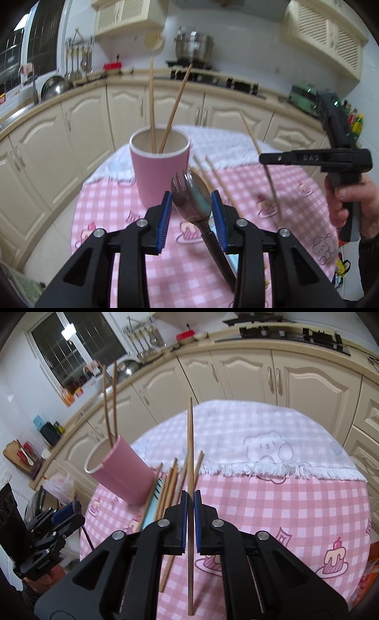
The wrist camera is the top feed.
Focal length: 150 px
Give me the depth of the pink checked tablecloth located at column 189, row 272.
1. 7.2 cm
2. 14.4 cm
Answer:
2
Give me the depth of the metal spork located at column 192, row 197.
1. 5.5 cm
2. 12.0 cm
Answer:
2
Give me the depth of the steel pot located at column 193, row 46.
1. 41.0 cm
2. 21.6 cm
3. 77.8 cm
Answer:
3
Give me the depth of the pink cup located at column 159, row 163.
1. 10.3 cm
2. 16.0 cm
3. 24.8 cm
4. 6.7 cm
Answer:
2
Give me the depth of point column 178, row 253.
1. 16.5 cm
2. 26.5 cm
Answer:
1
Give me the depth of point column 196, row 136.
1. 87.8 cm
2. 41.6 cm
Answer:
2
